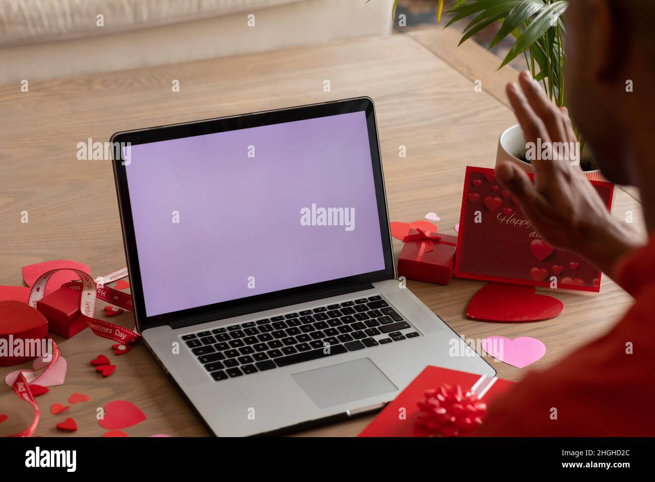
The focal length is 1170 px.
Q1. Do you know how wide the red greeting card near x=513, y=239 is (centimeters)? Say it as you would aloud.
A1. twenty centimetres

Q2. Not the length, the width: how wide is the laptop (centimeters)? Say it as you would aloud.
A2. thirty-three centimetres

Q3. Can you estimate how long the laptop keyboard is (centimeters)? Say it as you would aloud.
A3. twenty-five centimetres

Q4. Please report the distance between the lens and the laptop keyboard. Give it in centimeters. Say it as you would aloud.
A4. one hundred thirty-four centimetres

